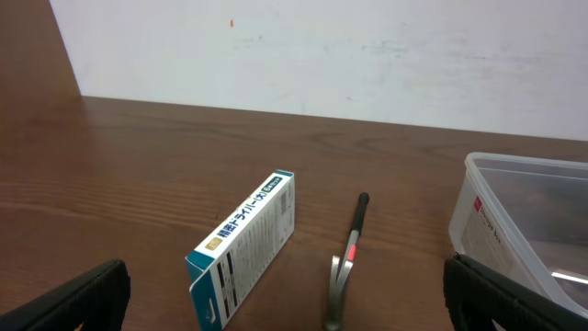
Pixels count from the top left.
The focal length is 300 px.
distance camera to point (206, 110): 24.4 inches.
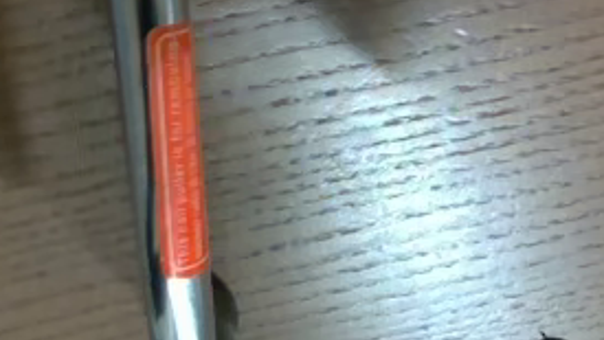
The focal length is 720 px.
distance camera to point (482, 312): 6.1 inches.
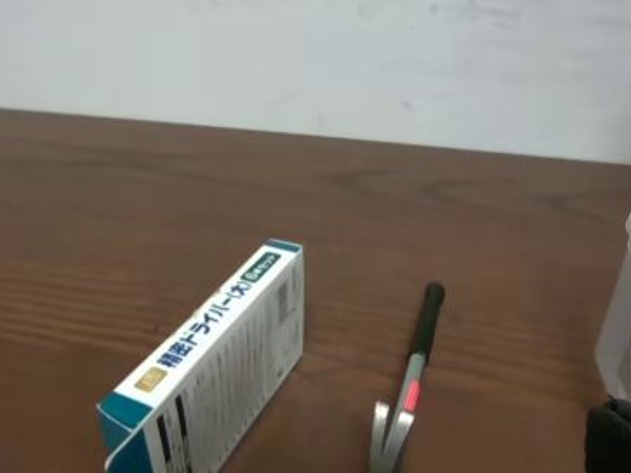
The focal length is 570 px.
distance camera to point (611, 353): 12.8 inches.
